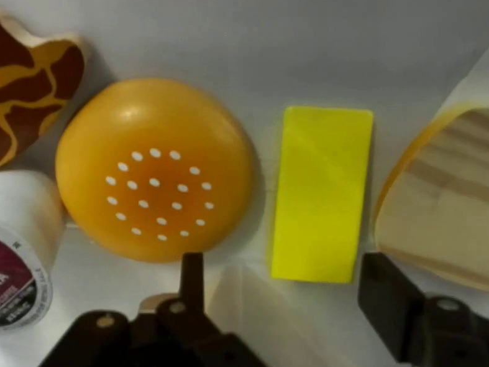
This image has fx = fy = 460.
- required jaw opening for the yellow block at column 326, row 132: 0.030 m
- the yellow block at column 326, row 132 maximum length: 0.062 m
- the yellow block at column 326, row 132 camera depth: 0.154 m
